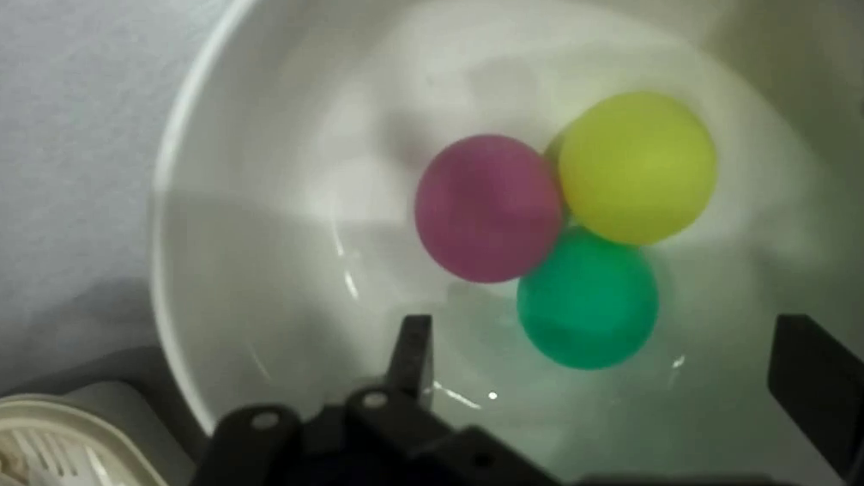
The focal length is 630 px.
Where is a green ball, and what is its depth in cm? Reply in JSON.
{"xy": [587, 299], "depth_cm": 16.9}
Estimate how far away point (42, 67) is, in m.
0.183
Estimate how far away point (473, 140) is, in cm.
16.8
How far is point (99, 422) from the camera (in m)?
0.184
